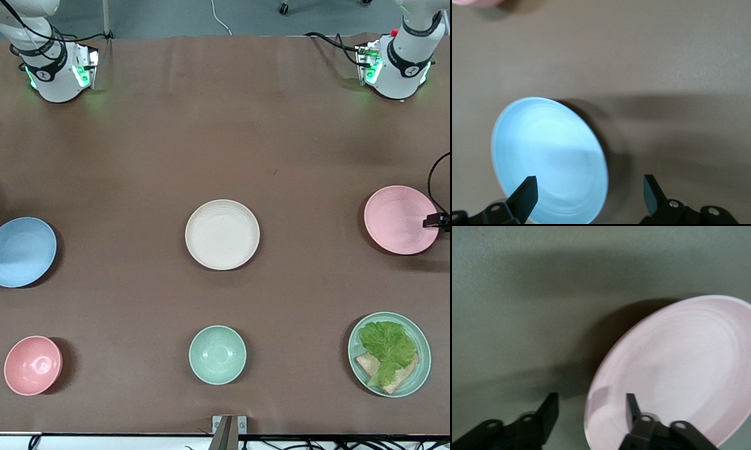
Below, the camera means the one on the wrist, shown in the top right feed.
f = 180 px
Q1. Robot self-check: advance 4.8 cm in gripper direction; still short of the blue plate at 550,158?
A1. yes

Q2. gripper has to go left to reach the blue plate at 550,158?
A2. yes

